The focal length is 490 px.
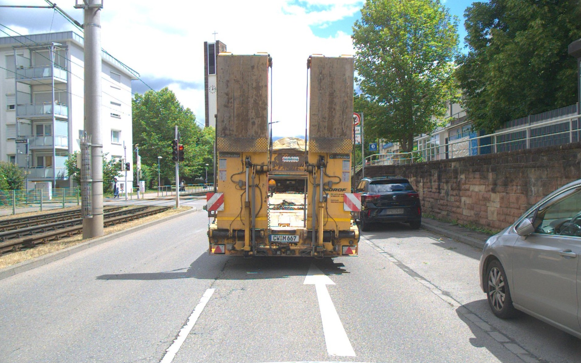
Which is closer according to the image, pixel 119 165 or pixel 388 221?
pixel 388 221

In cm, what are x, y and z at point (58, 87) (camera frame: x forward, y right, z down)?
(4501, -2094, -812)

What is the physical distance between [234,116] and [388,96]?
17725 millimetres

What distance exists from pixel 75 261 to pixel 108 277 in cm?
185

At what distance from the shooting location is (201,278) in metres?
7.72

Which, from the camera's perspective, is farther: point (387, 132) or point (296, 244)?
point (387, 132)

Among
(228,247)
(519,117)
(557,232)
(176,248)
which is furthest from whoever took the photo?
(519,117)

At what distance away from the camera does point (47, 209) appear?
1025 inches

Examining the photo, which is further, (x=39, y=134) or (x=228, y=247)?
(x=39, y=134)

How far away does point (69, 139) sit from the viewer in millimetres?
44693

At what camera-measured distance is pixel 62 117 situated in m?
43.7

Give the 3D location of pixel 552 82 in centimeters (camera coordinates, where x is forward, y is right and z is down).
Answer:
(1596, 850, -306)

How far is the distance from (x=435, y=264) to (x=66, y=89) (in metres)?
43.6

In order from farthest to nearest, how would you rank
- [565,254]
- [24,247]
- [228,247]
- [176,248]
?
[24,247] > [176,248] > [228,247] > [565,254]

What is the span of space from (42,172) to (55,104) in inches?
224

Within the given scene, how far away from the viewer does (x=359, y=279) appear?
7.76m

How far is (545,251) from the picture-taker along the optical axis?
460 cm

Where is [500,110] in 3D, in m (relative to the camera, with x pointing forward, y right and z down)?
(17.78, 7.58, -2.46)

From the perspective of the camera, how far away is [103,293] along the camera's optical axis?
6712 mm

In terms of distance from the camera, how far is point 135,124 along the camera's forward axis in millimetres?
65273

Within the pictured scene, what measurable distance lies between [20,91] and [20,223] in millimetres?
30622

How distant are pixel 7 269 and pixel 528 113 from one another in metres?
15.4

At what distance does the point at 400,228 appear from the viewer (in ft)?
49.4
